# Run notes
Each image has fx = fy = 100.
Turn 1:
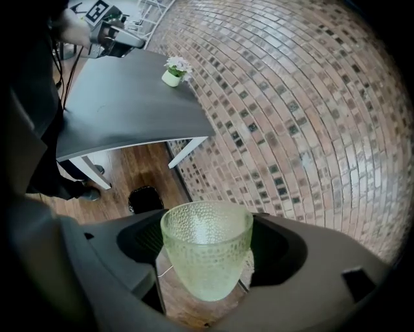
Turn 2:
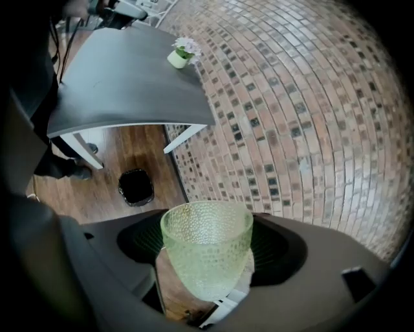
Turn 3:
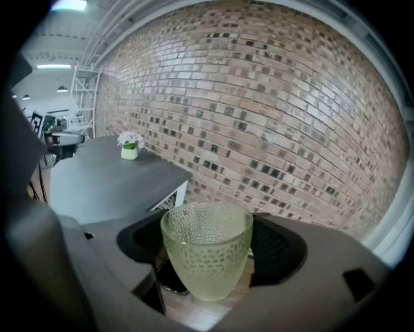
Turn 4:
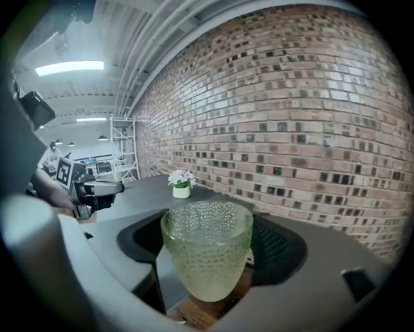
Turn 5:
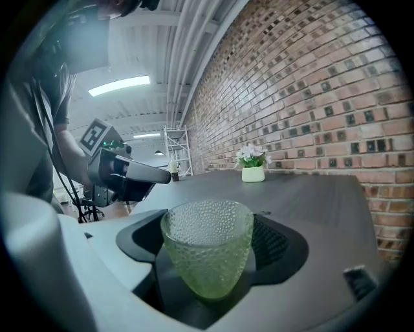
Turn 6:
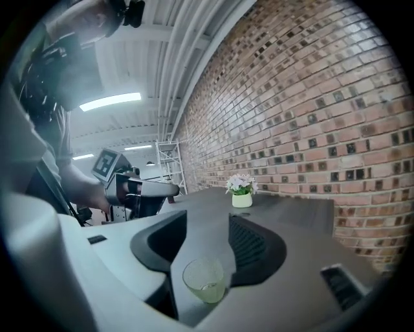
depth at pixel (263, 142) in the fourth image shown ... 50.4 cm
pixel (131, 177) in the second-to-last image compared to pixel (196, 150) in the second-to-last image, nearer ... Pixel (131, 177) in the second-to-last image
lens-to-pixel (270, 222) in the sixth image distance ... 33.9 cm
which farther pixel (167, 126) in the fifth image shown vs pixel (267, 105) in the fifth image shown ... Pixel (167, 126) in the fifth image shown
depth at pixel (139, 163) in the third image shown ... 63.7 cm
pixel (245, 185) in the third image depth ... 61.5 cm
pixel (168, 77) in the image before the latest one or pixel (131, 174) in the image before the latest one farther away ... Pixel (168, 77) in the image before the latest one
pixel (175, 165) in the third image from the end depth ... 110.0 cm
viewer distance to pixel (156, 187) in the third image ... 49.6 cm
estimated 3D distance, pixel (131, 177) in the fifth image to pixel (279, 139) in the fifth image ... 72.4 cm
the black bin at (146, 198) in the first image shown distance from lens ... 75.9 cm
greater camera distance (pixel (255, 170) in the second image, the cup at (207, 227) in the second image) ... Pixel (255, 170) in the second image
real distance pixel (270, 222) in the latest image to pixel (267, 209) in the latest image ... 11.6 cm
